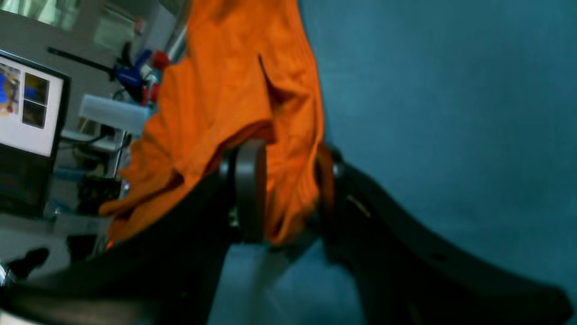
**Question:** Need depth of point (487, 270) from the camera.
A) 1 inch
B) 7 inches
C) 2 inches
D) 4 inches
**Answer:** C

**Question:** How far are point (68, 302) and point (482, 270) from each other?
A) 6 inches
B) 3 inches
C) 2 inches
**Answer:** B

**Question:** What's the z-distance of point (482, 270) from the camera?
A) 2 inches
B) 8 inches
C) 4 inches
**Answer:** A

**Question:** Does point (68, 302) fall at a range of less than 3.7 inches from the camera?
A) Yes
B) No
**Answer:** A

